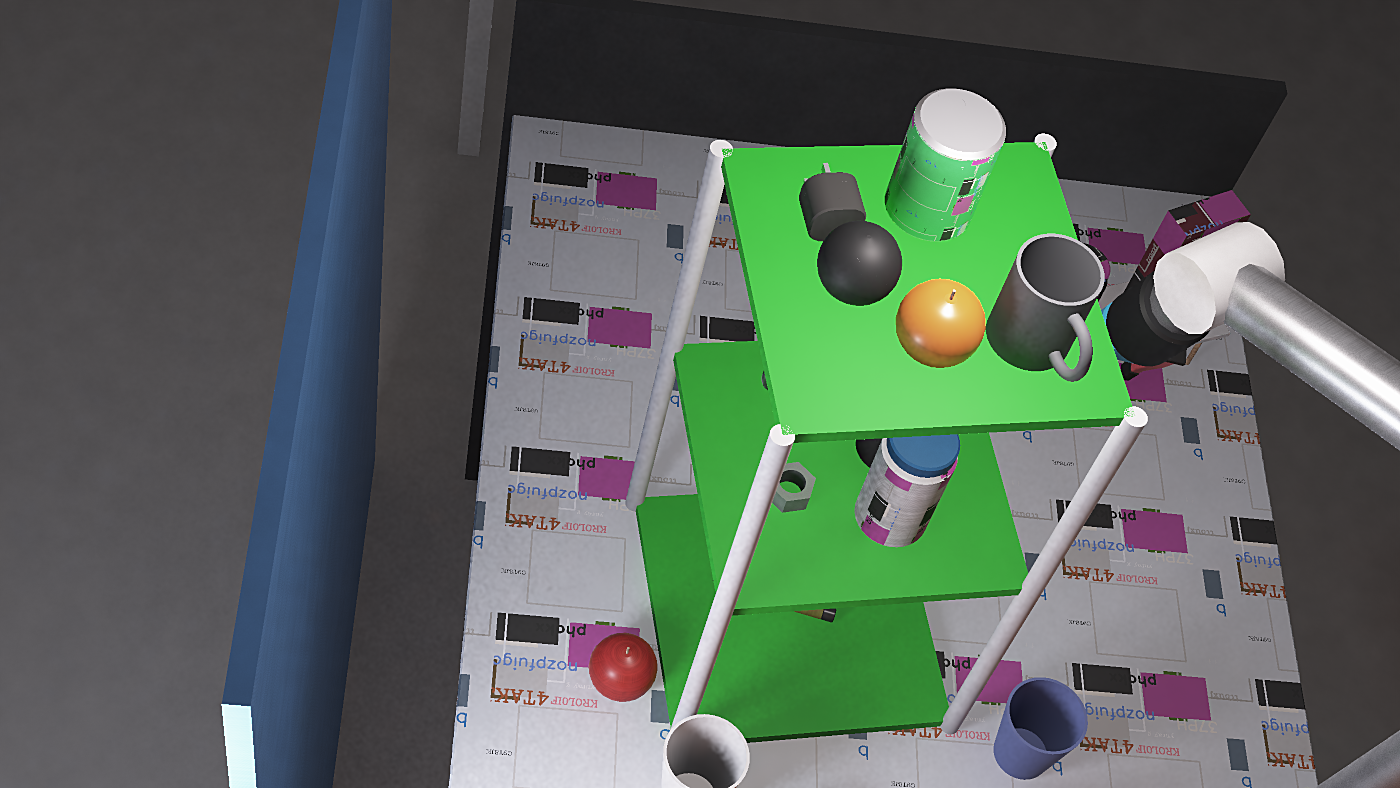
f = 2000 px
The depth of the cup at pixel (1039, 726) exceeds that of the jar at pixel (905, 487) by 32 cm.
The depth of the spot at (492, 524) exceeds that of the ball at pixel (859, 263) by 55 cm.
The depth of the spot at (1266, 85) exceeds that of the can at pixel (944, 164) by 80 cm.
The depth of the spot at (345, 510) exceeds that of the spot at (924, 721) by 37 cm.
